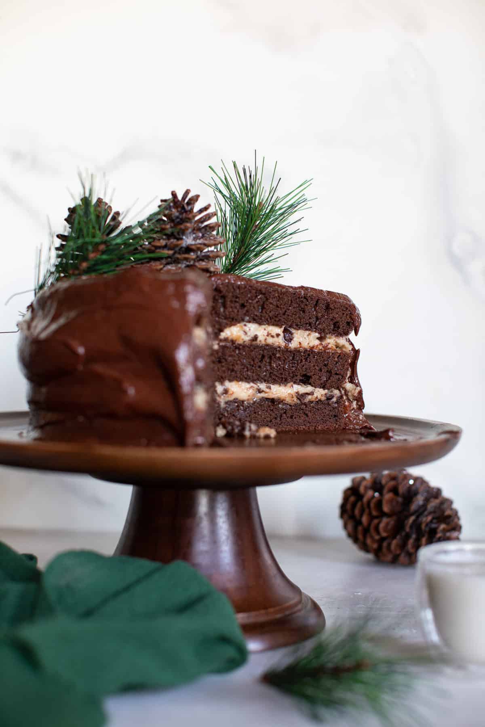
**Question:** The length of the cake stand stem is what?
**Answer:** Somewhere around 116mm.

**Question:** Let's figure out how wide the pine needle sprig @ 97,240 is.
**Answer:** The pine needle sprig @ 97,240: about 53mm.

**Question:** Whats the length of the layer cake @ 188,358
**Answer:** It's about 157mm long.

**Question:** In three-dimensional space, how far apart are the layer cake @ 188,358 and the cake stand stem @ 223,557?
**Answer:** ~114mm

